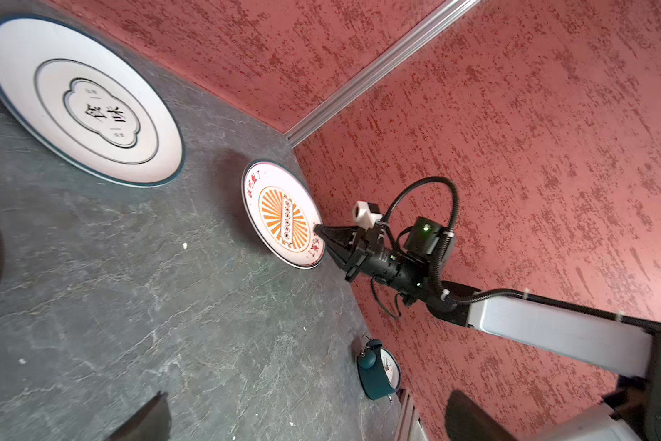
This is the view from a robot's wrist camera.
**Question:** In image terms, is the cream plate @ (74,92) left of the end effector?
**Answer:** yes

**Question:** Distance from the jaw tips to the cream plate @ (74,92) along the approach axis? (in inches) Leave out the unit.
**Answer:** 10.5

